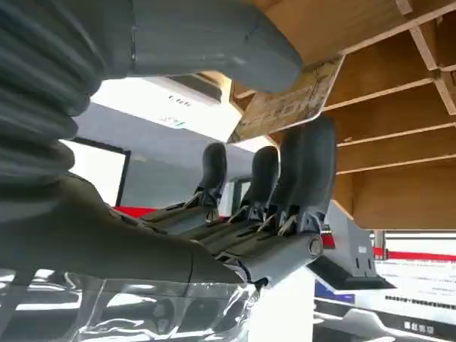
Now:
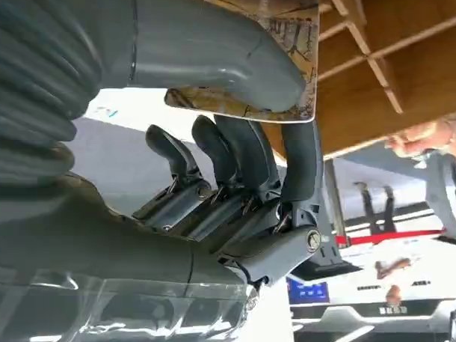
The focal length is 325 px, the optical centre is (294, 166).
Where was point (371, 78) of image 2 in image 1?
out of view
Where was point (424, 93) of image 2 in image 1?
out of view
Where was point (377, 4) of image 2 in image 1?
out of view
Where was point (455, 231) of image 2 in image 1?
out of view
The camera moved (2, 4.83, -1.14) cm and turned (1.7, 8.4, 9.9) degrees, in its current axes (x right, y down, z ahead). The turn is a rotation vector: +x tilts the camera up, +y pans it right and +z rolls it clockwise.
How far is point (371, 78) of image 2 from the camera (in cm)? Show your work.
In image 1: out of view, so can't triangulate
Depth ~ 23.2 cm
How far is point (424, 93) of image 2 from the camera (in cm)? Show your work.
In image 1: out of view, so can't triangulate
Depth ~ 20.6 cm
